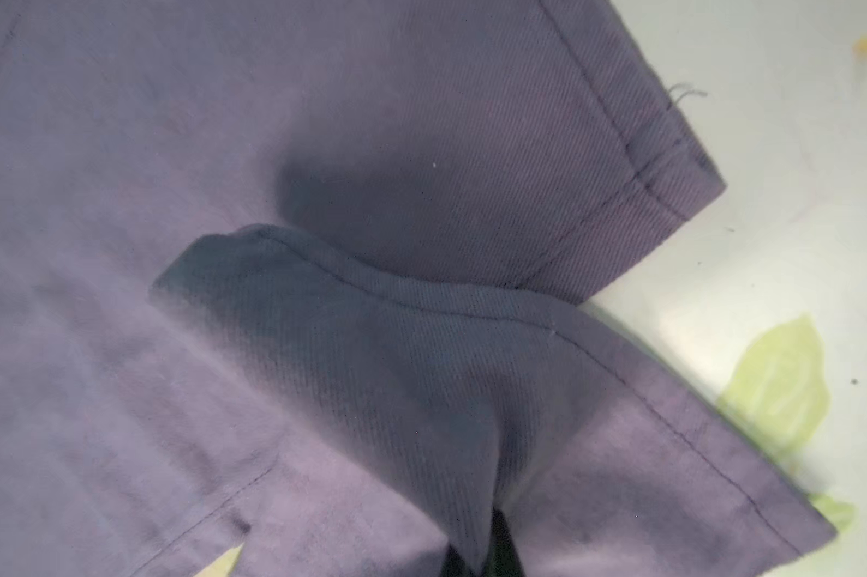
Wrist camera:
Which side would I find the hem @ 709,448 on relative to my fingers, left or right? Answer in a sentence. From the hand's current position, the hem @ 709,448 is to the right.
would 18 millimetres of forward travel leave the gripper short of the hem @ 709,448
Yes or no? Yes
